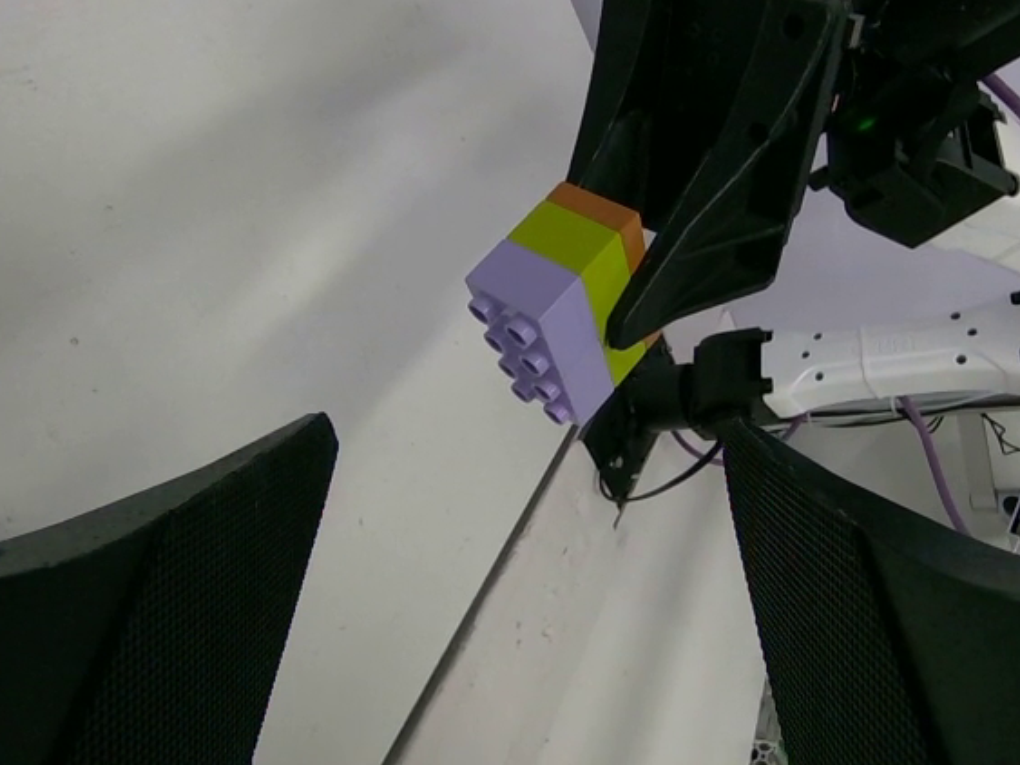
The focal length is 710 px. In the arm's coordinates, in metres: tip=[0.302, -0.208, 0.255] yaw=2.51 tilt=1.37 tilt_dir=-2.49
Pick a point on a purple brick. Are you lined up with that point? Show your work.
Purple brick: at (529, 303)
Going straight down, the gripper lands at: (48, 499)
Gap right in the picture ≈ 0.031 m
Gap up in the picture ≈ 0.045 m
Picture right, in the arm's axes = (cos(yaw), sin(yaw)) = (cos(2.51), sin(2.51)) = (-0.807, 0.590)
Picture up, in the arm's axes = (-sin(yaw), cos(yaw)) = (-0.590, -0.807)
Move = gap right · picture right + gap up · picture up = 0.031 · (-0.807, 0.590) + 0.045 · (-0.590, -0.807) = (-0.052, -0.018) m
Goal = tip + move = (0.302, -0.208) + (-0.052, -0.018) = (0.250, -0.226) m
Length of the move = √((-0.052)² + (-0.018)²) = 0.055 m
Lined up (within 0.02 m)? 0.055 ≥ 0.02, so no
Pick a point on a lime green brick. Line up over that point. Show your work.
Lime green brick: at (569, 240)
Going straight down, the gripper lands at: (48, 499)
Gap right in the picture ≈ 0.041 m
Gap up in the picture ≈ 0.068 m
Picture right, in the arm's axes = (cos(yaw), sin(yaw)) = (cos(2.51), sin(2.51)) = (-0.807, 0.590)
Picture up, in the arm's axes = (-sin(yaw), cos(yaw)) = (-0.590, -0.807)
Move = gap right · picture right + gap up · picture up = 0.041 · (-0.807, 0.590) + 0.068 · (-0.590, -0.807) = (-0.073, -0.031) m
Goal = tip + move = (0.302, -0.208) + (-0.073, -0.031) = (0.229, -0.239) m
Length of the move = √((-0.073)² + (-0.031)²) = 0.079 m
Already lined up (within 0.02 m)? 0.079 ≥ 0.02, so no
